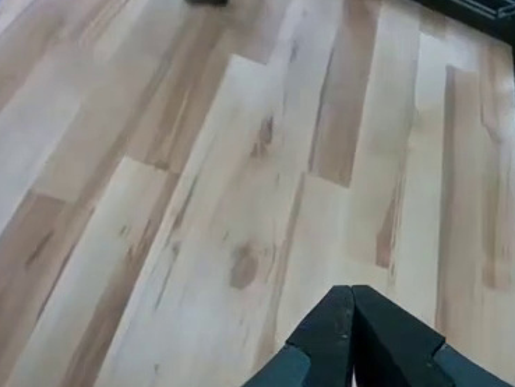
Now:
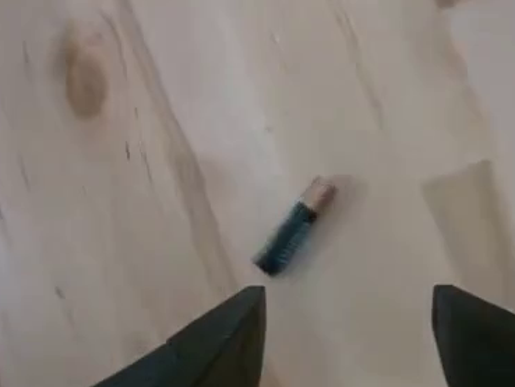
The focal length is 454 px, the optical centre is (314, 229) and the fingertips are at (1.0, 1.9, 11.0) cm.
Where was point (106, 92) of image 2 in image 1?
[252, 280]
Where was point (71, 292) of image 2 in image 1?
[163, 370]
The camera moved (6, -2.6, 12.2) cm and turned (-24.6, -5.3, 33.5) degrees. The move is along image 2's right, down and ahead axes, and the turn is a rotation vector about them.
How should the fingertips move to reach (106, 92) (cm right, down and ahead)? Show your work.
Match in image 1: (252, 280)
Lens distortion: small
Corrected for the turn = (252, 280) rotated by (24.6, 5.3, -33.5) degrees = (274, 107)
Shift in x = 274 - 106 = 168 px
Pixels from centre = 274 - 314 = -40 px
Depth = (focal length × move right - pixels from centre × move ahead) / shift = (454 × 6 - (-40) × 12.2) / 168 = (2724 - (-488)) / 168 = 3212 / 168 = 19.1 cm
Right of the camera = (x - centre x) × depth / focal length = (106 - 314) × 19.1 / 454 = -8.8 cm
Down from the camera = (y - centre y) × depth / focal length = (92 - 229) × 19.1 / 454 = -5.8 cm
From the fingertips = (right, down, depth) - fingertips = (-8.8, -5.8, 19.1) - (1.0, 1.9, 11.0) = (-9.8, -7.7, 8.1) cm
Between the fingers? no
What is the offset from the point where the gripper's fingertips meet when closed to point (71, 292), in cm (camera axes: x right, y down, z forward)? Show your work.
Match in image 1: (163, 370)
Lens distortion: small
Corrected for the turn = (163, 370) rotated by (24.6, 5.3, -33.5) degrees = (255, 223)
Shift in x = 255 - 71 = 184 px
Pixels from centre = 255 - 314 = -59 px
Depth = (focal length × move right - pixels from centre × move ahead) / shift = (454 × 6 - (-59) × 12.2) / 184 = (2724 - (-719.8)) / 184 = 3443.8 / 184 = 18.7 cm
Right of the camera = (x - centre x) × depth / focal length = (71 - 314) × 18.7 / 454 = -10.0 cm
Down from the camera = (y - centre y) × depth / focal length = (292 - 229) × 18.7 / 454 = 2.6 cm
From the fingertips = (right, down, depth) - fingertips = (-10.0, 2.6, 18.7) - (1.0, 1.9, 11.0) = (-11.0, 0.7, 7.7) cm
Between the fingers? no
